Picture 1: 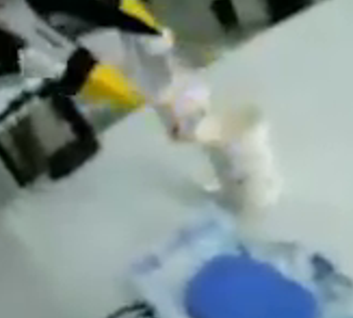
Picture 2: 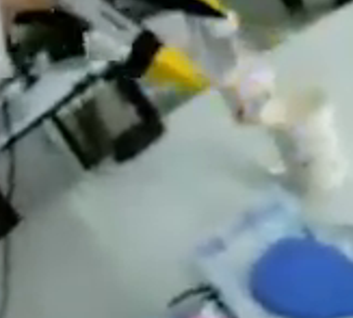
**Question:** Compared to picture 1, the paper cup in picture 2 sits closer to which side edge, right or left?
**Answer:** right

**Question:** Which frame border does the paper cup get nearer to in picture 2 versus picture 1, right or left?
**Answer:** right

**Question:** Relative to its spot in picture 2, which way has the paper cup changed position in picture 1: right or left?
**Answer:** left

